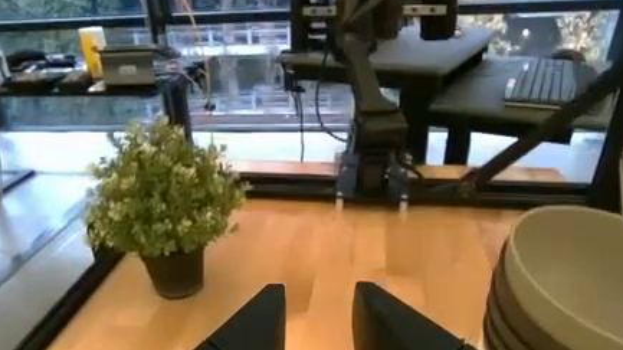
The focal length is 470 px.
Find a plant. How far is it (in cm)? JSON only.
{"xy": [167, 196], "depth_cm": 51.0}
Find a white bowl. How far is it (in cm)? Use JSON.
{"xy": [615, 285], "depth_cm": 37.9}
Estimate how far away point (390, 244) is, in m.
0.708
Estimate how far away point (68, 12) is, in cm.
331.4
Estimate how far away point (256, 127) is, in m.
3.410
